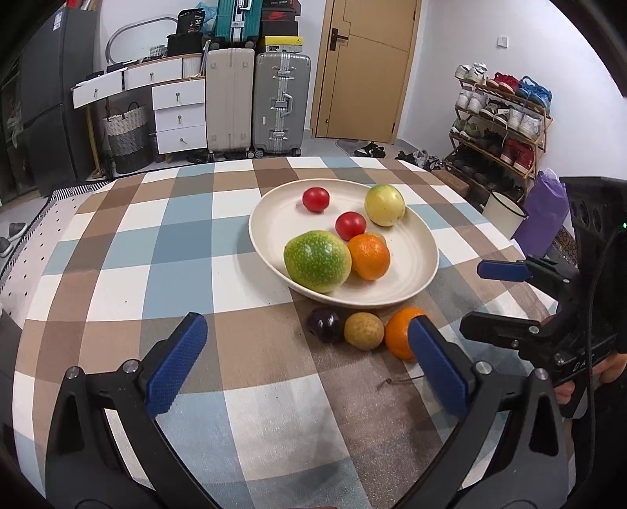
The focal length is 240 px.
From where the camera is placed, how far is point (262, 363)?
6.88 inches

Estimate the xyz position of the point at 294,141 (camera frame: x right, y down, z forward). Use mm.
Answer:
(-98, -795, 1732)

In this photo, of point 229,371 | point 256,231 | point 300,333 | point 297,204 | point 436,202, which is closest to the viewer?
point 229,371

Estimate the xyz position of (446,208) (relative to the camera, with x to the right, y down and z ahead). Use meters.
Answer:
(0.279, -0.075, 0.420)

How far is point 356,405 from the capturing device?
153 millimetres

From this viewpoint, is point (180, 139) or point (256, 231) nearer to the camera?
point (256, 231)

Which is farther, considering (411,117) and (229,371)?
(411,117)

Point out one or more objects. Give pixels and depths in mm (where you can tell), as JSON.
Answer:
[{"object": "dark plum", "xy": [324, 324], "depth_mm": 184}, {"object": "cream plate", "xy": [415, 271], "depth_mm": 261}, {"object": "shoe rack", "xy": [502, 121]}, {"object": "brown fruit", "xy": [363, 330], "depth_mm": 178}, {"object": "yellow-green fruit", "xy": [384, 205], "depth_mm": 298}, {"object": "checked tablecloth", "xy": [196, 235], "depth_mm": 280}]

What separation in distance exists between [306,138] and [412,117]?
4.546ft

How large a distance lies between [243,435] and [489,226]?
538mm

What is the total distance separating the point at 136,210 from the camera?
30.6 cm

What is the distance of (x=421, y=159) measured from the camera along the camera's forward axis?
198.1 cm

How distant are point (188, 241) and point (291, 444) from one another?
0.244 metres

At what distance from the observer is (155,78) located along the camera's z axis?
1.025 metres

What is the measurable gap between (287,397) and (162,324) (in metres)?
0.128

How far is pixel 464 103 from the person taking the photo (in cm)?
140.6

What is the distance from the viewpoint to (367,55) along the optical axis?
193.0 centimetres

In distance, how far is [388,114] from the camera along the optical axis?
2495 mm
